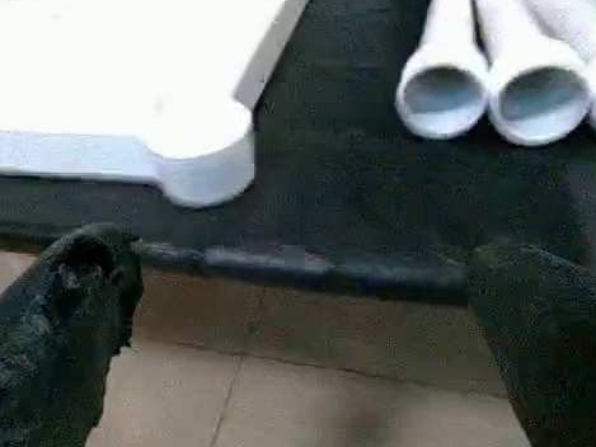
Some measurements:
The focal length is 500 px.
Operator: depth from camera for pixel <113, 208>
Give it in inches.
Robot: 12.2 inches.
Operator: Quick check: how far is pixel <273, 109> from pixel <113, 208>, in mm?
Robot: 152 millimeters.
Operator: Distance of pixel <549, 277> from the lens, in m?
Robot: 0.080 meters.
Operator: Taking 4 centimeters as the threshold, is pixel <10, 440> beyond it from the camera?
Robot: Yep.
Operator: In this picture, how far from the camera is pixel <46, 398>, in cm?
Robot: 6.7 centimeters.
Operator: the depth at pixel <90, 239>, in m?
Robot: 0.085 meters.
